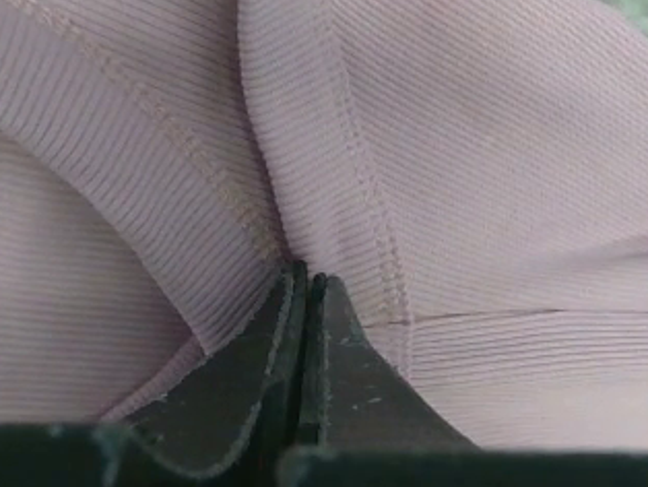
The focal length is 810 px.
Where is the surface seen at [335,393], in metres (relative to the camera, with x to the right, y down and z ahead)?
(0.001, 0.016, 0.091)

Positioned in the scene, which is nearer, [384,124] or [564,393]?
[384,124]

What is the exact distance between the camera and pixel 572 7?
173 millimetres

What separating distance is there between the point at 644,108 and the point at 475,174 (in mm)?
48

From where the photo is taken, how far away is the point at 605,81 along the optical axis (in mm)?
182

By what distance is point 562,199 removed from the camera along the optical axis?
19.0cm

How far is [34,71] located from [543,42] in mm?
104

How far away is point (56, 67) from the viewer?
0.448 ft

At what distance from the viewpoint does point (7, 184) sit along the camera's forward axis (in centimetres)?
14.3

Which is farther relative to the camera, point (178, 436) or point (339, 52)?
point (339, 52)

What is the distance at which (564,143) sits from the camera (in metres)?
0.18

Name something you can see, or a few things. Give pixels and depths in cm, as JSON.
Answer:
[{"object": "ribbed cloth", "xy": [556, 211], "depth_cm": 19.0}]

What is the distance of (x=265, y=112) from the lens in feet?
0.49

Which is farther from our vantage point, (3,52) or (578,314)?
(578,314)

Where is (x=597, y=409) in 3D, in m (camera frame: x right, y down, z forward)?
(0.074, 0.045, 0.218)

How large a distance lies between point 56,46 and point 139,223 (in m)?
0.03

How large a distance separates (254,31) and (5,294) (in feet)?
0.21

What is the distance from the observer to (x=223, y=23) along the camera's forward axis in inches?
5.80
